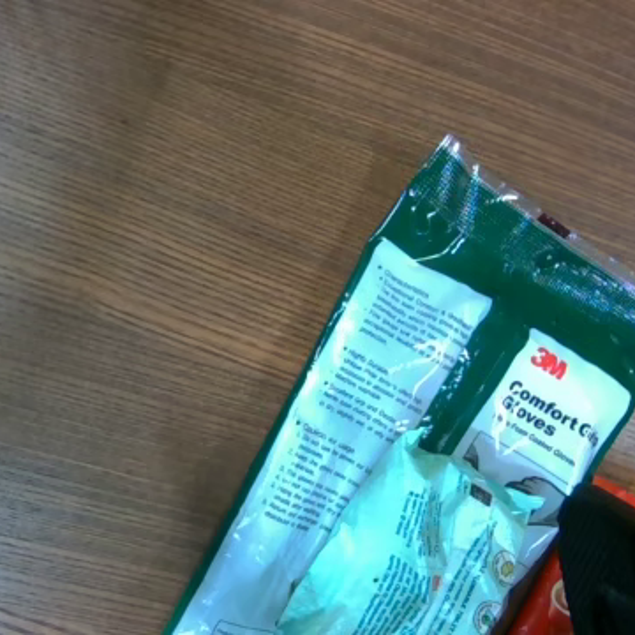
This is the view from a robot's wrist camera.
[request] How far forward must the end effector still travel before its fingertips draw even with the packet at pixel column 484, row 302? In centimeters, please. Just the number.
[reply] 13.7
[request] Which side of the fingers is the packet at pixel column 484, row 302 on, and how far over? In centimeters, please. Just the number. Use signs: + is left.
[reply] -9.0
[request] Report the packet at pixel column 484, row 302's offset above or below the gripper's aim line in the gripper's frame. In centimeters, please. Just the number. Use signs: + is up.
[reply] -2.2
